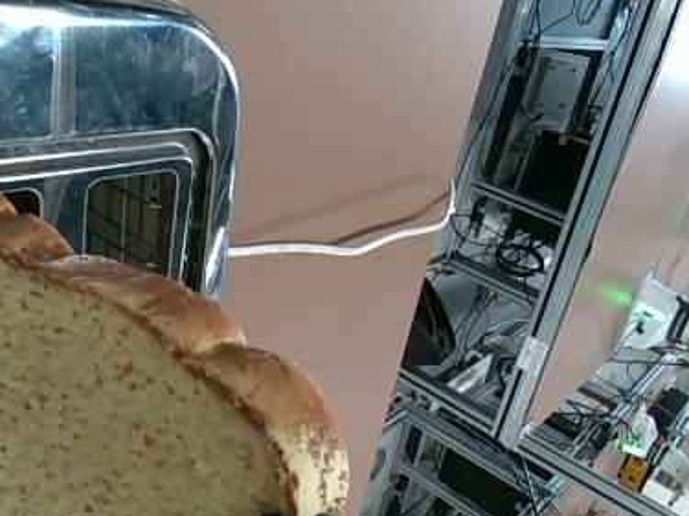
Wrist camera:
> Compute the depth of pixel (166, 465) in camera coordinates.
16.3 cm
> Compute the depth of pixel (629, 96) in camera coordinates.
122.0 cm
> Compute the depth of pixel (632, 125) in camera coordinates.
123.2 cm
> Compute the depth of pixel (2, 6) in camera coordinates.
18.1 cm
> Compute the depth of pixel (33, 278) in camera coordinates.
17.4 cm
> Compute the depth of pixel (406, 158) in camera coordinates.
70.1 cm
